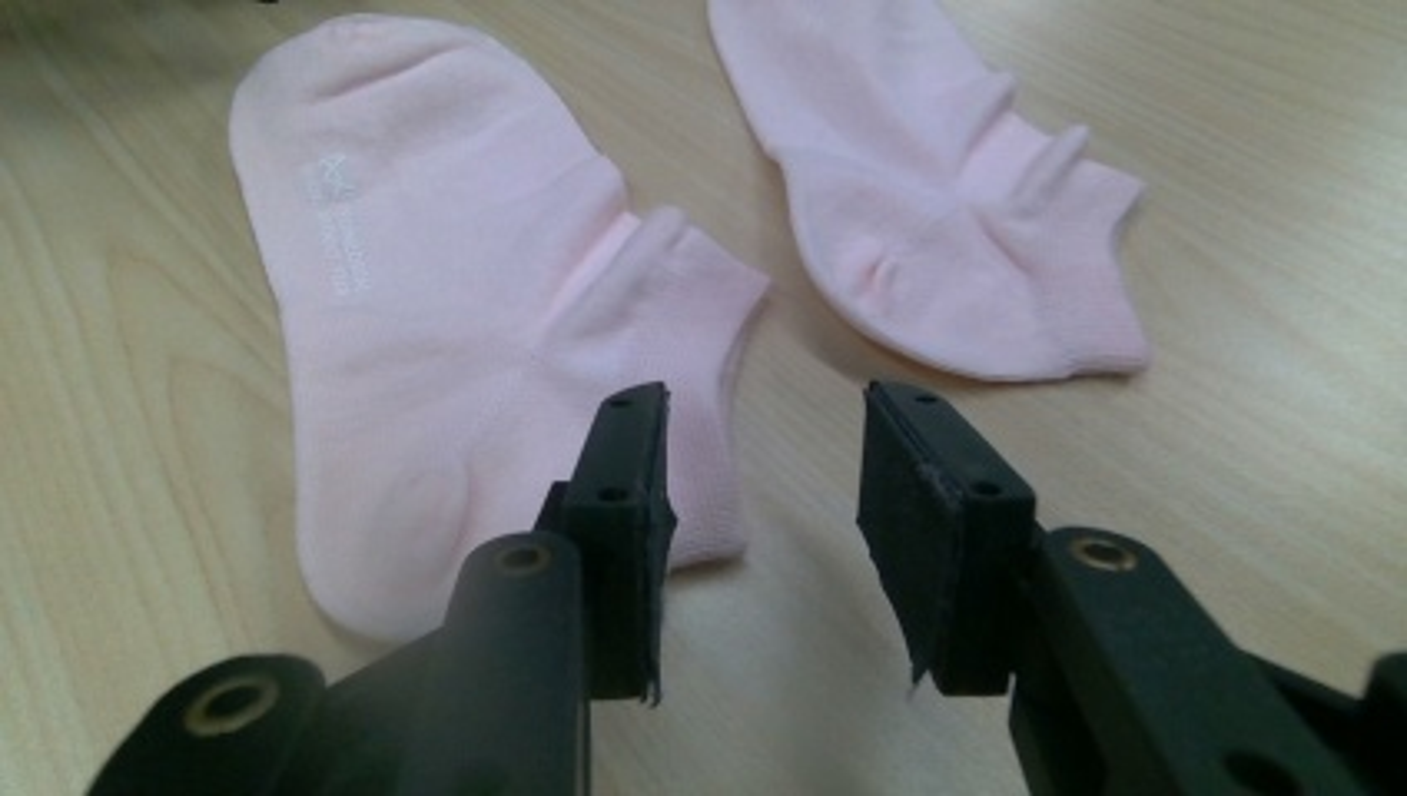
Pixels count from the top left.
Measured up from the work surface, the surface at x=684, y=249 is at 0 cm.
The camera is 12 cm above the work surface.
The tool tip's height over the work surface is 2 cm.
